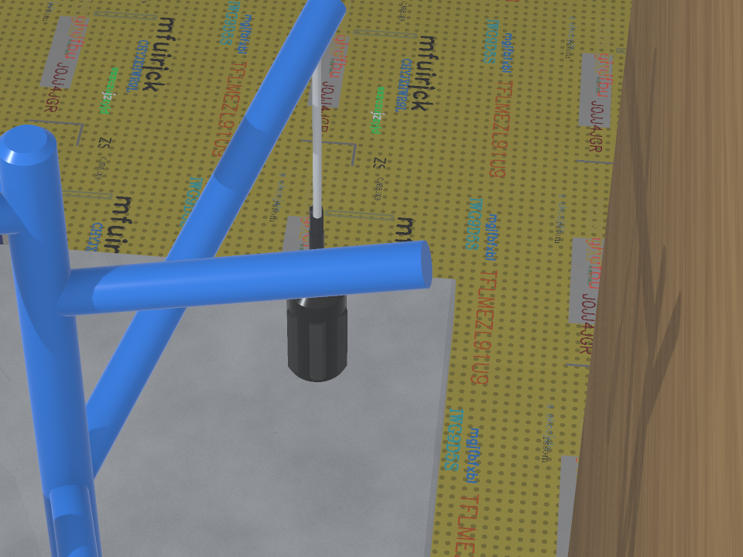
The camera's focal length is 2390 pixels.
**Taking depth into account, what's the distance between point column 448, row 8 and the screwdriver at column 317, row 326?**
approximately 1.96 m

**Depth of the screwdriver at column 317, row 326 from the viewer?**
approximately 0.77 m

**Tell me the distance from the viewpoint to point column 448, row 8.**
approximately 2.70 m

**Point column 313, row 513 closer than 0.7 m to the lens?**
no

